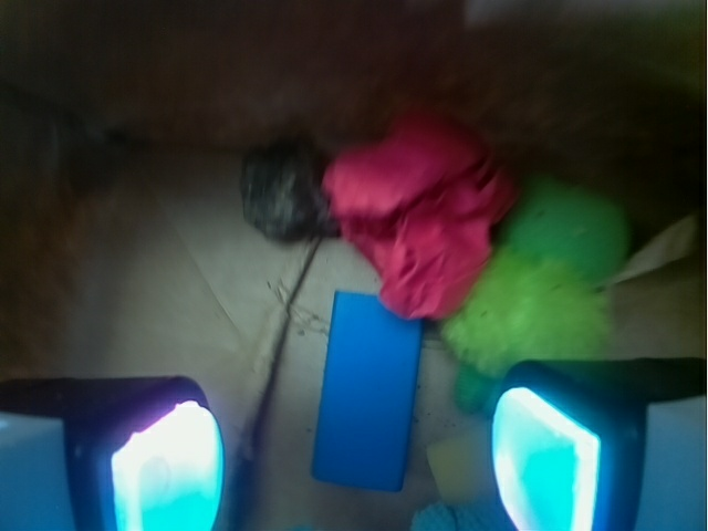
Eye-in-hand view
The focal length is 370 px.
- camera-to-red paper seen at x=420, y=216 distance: 92 mm.
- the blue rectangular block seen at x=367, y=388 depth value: 114 mm.
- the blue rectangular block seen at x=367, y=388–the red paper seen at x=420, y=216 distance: 57 mm.
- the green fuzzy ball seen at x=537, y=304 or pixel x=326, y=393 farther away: Pixel x=326, y=393.
